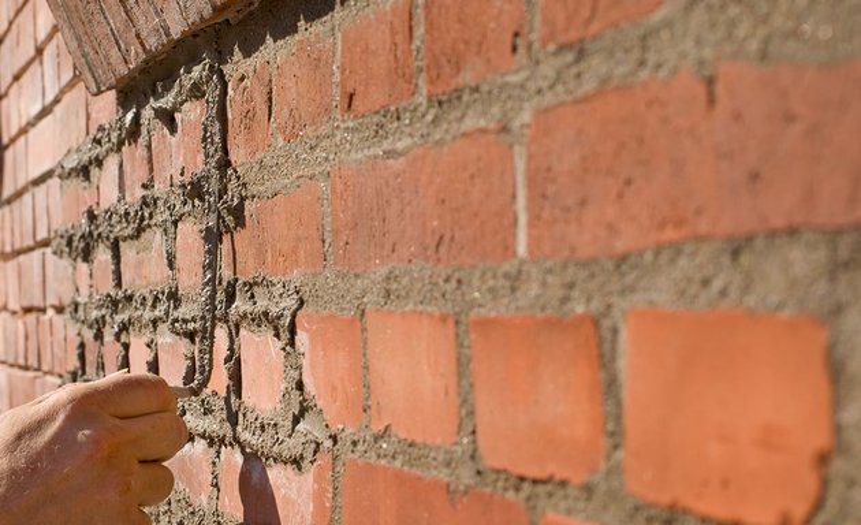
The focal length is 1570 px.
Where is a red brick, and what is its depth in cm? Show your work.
Pixel: (427, 207)
Edges: (332, 224), (513, 190)
Size in pixels = sqrt((513 - 332)^2 + (224 - 190)^2) = 184 px
Actual size: about 11.0 cm
Distance = focal length * actual size / size in pixels = 1570 * 11.0 / 184 = 93.9 cm
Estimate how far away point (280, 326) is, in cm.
112.0
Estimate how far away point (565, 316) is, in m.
0.852
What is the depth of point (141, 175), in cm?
139.1
